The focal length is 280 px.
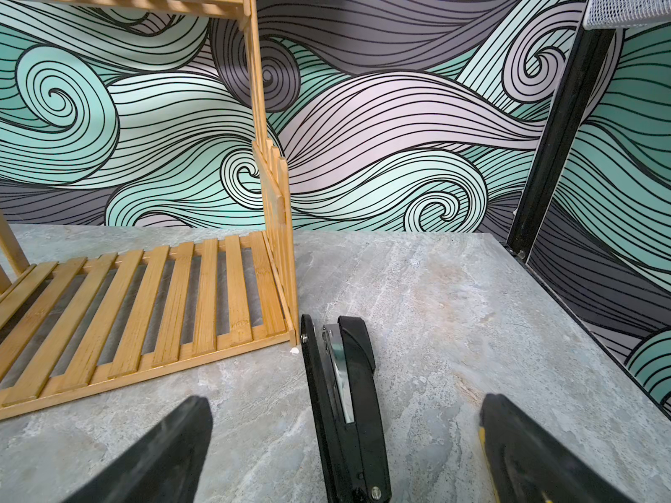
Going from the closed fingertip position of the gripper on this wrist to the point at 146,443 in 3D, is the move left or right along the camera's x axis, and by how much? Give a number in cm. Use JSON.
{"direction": "left", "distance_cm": 5.2}

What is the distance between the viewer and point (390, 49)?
1.293 ft

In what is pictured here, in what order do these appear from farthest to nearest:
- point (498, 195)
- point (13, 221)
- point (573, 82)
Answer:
point (13, 221)
point (498, 195)
point (573, 82)

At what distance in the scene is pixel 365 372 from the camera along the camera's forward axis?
225mm

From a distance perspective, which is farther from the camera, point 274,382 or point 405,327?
point 405,327

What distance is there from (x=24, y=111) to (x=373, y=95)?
21.38 inches

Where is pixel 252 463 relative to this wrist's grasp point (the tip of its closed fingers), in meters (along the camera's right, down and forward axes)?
(-0.059, 0.086, 0.099)

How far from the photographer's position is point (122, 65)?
1.369ft

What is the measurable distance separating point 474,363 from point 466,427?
0.211 feet

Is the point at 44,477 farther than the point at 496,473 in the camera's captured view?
Yes

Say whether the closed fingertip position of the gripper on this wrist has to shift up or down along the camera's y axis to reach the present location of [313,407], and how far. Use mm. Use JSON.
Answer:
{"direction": "down", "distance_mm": 63}

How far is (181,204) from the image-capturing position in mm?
504

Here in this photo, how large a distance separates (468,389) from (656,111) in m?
0.36

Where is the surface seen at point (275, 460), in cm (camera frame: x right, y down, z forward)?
(-4.1, 13.5, 19.7)

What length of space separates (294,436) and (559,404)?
0.723 feet

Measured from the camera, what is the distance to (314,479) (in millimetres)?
188

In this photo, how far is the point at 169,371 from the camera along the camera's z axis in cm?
24.1

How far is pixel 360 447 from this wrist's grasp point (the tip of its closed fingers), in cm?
11.0

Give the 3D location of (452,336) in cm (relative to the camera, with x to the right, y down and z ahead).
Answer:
(12.2, 8.2, 29.3)

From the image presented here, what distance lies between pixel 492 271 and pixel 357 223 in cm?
22.7

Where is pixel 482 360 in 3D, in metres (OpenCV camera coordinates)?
(0.141, 0.097, 0.269)

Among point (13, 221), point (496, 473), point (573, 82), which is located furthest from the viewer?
point (13, 221)

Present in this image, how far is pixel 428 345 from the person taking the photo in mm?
282

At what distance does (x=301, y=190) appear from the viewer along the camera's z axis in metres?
0.49

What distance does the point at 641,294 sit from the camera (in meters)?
0.32

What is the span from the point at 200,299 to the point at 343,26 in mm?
379
